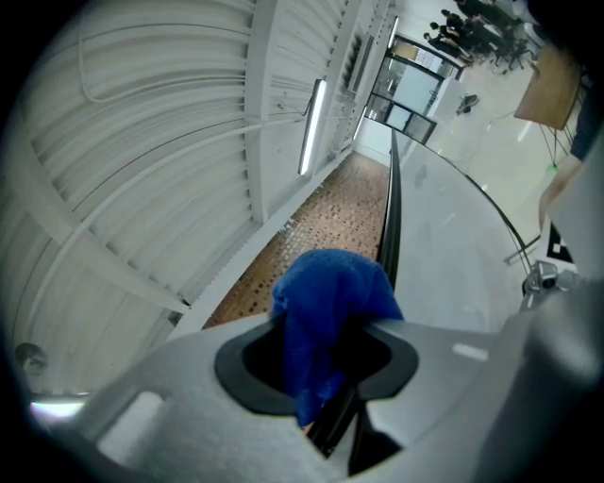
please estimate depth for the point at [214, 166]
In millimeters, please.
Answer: 950 mm or so.
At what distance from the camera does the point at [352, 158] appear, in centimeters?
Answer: It's 410.7 cm away.
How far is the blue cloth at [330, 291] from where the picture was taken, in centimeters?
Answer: 7.7 cm from the camera.
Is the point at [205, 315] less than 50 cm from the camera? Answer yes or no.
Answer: No
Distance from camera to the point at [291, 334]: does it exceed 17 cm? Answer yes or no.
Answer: No
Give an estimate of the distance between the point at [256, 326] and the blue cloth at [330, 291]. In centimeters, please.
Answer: Best guess: 4.5 cm.
